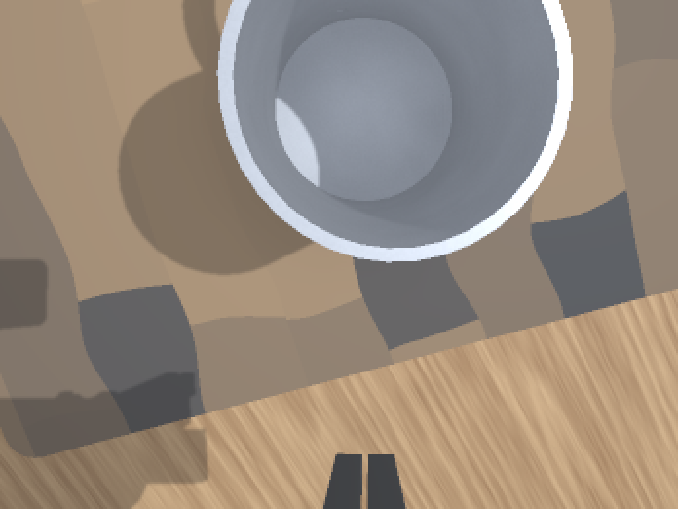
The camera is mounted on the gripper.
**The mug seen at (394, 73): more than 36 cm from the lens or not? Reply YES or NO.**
NO.

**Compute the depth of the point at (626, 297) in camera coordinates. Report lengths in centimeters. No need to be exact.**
About 24 cm.

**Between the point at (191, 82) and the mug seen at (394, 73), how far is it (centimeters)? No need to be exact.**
8 cm

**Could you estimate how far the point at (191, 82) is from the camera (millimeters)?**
It's roughly 220 mm from the lens.

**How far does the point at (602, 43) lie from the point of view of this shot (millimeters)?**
The camera is 221 mm from the point at (602, 43).

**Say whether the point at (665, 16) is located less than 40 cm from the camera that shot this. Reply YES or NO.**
YES.

